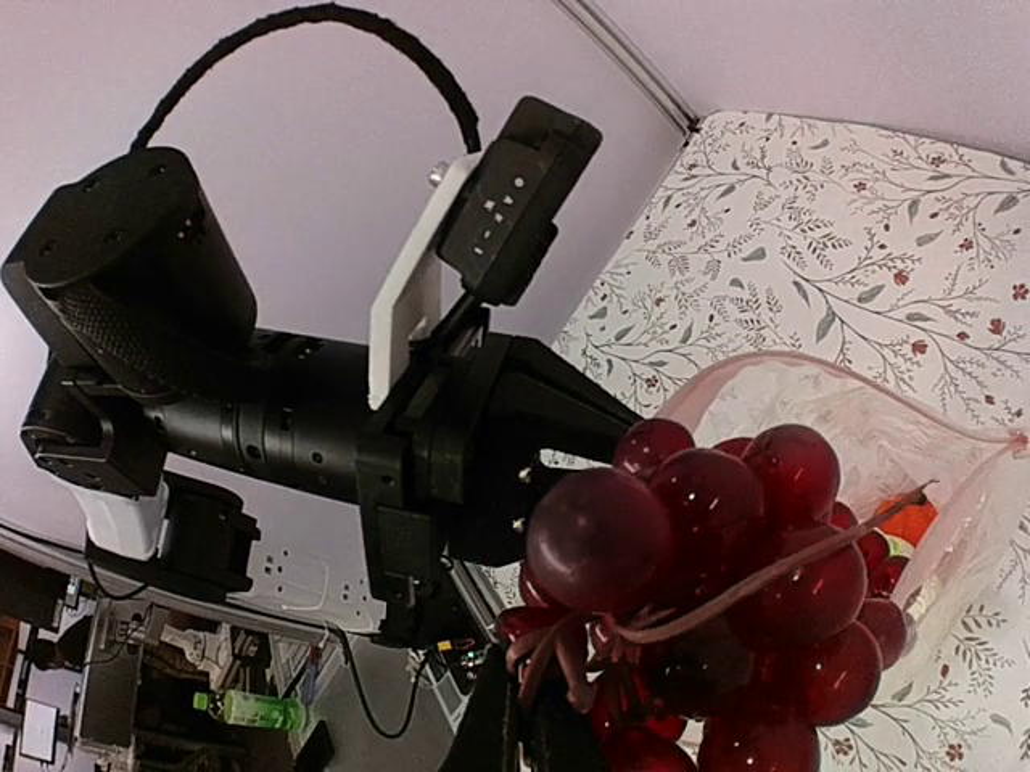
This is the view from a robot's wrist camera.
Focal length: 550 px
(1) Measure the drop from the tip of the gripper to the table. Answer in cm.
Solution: The fingertips are 37.6 cm off the table.
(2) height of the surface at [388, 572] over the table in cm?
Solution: The surface at [388, 572] is 36.9 cm above the table.
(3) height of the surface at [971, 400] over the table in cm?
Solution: The surface at [971, 400] is 0.0 cm above the table.
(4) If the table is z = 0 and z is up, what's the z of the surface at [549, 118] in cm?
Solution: Relative to the table, the height of the surface at [549, 118] is 39.9 cm.
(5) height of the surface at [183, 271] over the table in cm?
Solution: Relative to the table, the height of the surface at [183, 271] is 45.4 cm.
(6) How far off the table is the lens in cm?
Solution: The lens's height over the table is 45.1 cm.
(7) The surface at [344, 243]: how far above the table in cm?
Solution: Measured up from the table, the surface at [344, 243] is at 30.6 cm.
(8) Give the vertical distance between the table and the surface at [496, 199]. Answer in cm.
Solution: Measured up from the table, the surface at [496, 199] is at 39.8 cm.
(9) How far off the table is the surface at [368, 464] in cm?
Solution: Measured up from the table, the surface at [368, 464] is at 39.3 cm.
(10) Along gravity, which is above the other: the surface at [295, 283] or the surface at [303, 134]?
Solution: Of the surface at [295, 283] and the surface at [303, 134], the surface at [303, 134] is higher.
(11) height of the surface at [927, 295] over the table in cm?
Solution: Measured up from the table, the surface at [927, 295] is at 0.0 cm.
